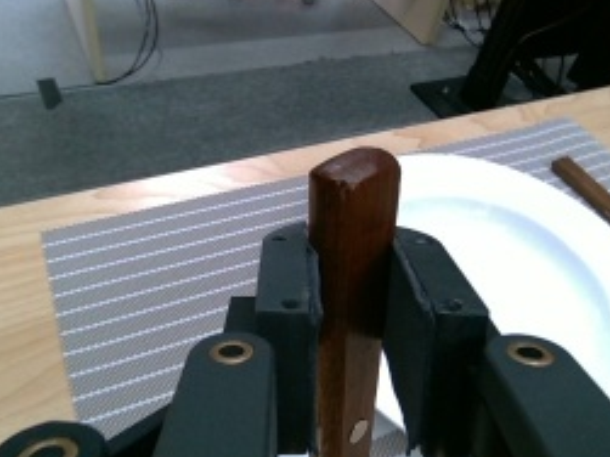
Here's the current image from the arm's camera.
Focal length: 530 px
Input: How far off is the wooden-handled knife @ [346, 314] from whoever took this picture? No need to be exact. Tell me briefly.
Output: Roughly 4 in from the viewpoint.
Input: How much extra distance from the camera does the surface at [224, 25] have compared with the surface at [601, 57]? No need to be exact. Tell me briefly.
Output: Estimated 18 in.
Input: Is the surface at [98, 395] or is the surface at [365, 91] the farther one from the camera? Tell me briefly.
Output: Looks like the surface at [365, 91].
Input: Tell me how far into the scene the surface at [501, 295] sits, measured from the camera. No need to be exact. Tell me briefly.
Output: Roughly 13 in from the viewpoint.
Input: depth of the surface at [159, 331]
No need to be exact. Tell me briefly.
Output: Maybe 11 in.
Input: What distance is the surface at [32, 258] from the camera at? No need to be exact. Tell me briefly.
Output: Estimated at 12 in.
